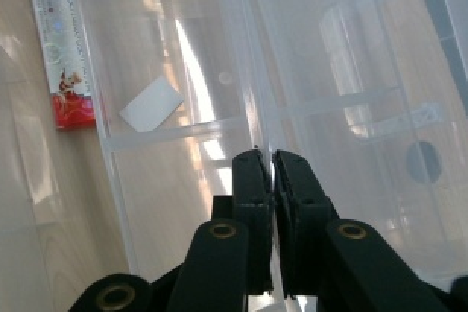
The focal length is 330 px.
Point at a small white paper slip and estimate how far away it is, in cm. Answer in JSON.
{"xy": [154, 104], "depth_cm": 29.6}
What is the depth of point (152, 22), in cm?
30.5
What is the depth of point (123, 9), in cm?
29.8
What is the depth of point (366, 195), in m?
0.32
